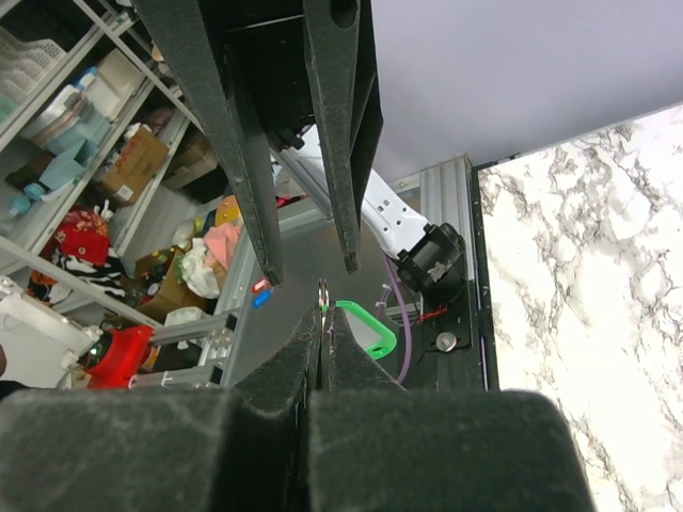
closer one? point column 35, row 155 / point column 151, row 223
point column 35, row 155
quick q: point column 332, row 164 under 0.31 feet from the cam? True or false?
false
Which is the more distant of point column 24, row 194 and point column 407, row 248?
point column 24, row 194
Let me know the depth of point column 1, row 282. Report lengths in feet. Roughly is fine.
3 feet
